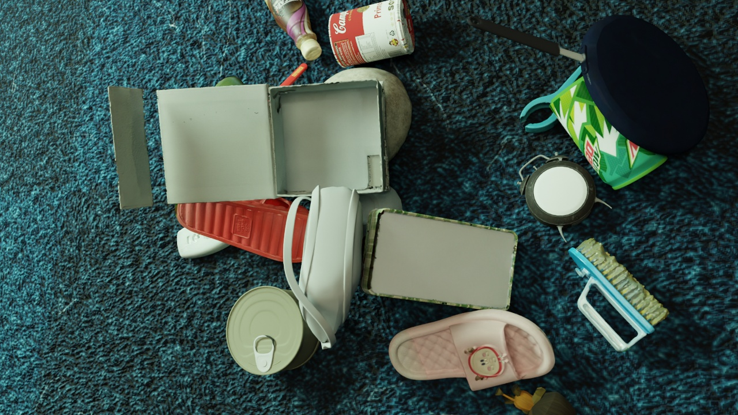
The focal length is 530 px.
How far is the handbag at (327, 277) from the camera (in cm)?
72.1
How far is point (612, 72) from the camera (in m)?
0.63
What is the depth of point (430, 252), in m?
0.68
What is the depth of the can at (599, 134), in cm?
68.7
